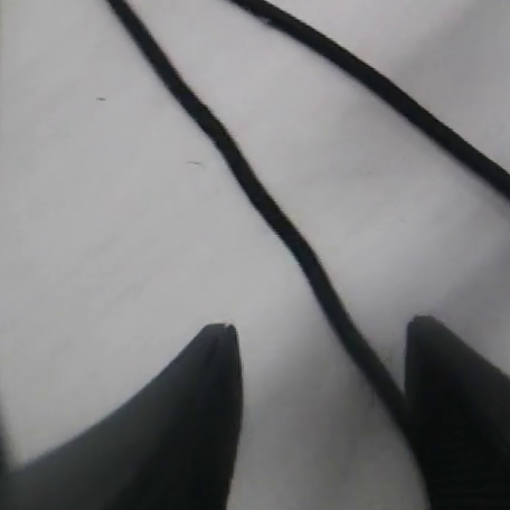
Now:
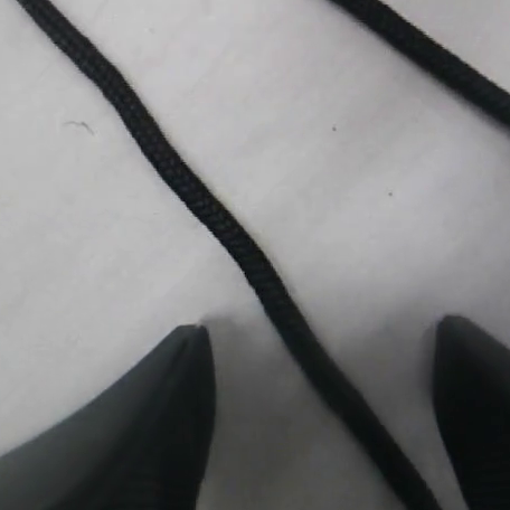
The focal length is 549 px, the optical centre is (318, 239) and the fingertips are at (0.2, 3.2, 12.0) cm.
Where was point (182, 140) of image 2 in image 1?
[263, 173]
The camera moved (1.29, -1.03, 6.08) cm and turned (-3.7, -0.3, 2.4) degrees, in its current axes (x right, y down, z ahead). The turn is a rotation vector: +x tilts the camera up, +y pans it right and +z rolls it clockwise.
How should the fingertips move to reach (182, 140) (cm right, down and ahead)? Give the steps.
Same point in image 1: (263, 173)
Lens distortion: small
With the camera's turn undone = (263, 173) rotated by (3.7, 0.3, -2.4) degrees = (262, 139)
Parallax in x = 262 − 182 = 80 px
Pixels from centre = 262 − 318 = -56 px
Depth = (focal length × move right − pixels from centre × move ahead) ÷ parallax = (549 × 1.29 − (-56) × 6.08) ÷ 80 = (708.21 − (-340.48)) ÷ 80 = 1048.69 ÷ 80 = 13.1 cm
Right of the camera = (x − centre x) × depth ÷ focal length = (182 − 318) × 13.1 ÷ 549 = -3.2 cm
Down from the camera = (y − centre y) × depth ÷ focal length = (140 − 239) × 13.1 ÷ 549 = -2.4 cm
Offset = (right, down, depth) − fingertips = (-3.2, -2.4, 13.1) − (0.2, 3.2, 12.0) = (-3.4, -5.6, 1.1) cm
Between the fingers? no
